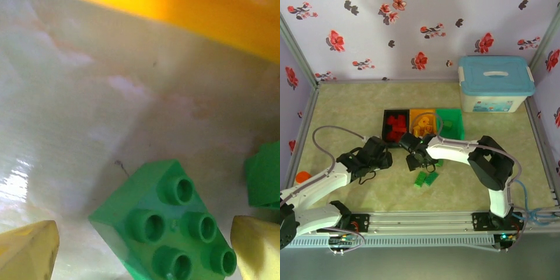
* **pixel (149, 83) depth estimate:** 87 millimetres
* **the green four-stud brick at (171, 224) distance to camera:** 72 millimetres
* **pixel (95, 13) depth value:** 82 millimetres
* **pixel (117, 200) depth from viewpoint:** 81 millimetres
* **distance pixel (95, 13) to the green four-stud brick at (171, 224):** 78 millimetres
